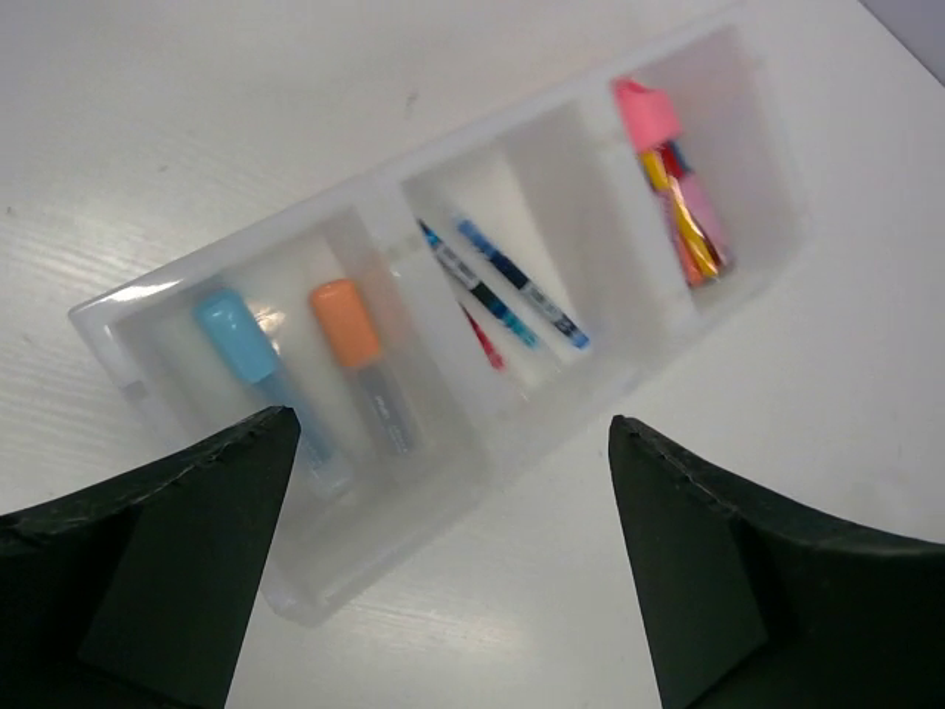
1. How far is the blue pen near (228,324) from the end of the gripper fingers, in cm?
Approximately 16.8 cm.
